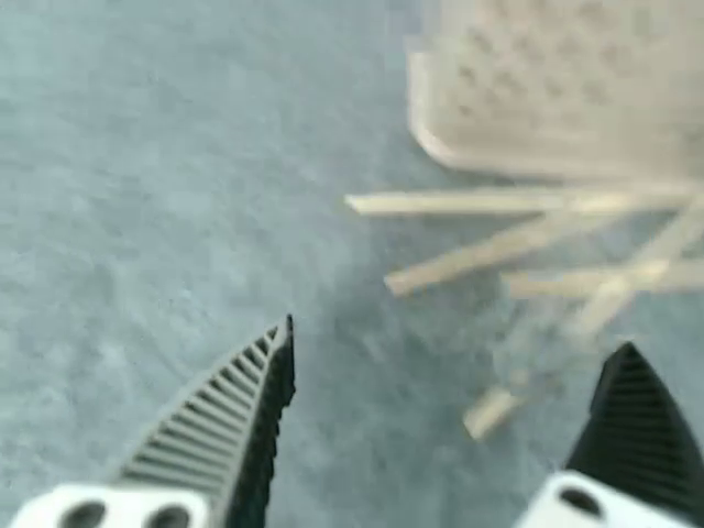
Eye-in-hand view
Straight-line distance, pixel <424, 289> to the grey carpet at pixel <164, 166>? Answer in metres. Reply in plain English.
Between pixel <424, 289> and the grey carpet at pixel <164, 166>, the distance is 0.117 meters.

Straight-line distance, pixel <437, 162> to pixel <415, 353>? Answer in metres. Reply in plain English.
Between pixel <437, 162> and pixel <415, 353>, the distance is 0.080 meters.

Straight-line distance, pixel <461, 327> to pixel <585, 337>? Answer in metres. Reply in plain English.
Between pixel <461, 327> and pixel <585, 337>, the distance is 0.047 meters.

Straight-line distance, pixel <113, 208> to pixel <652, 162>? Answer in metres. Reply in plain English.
Between pixel <113, 208> and pixel <652, 162>, the distance is 0.222 meters.

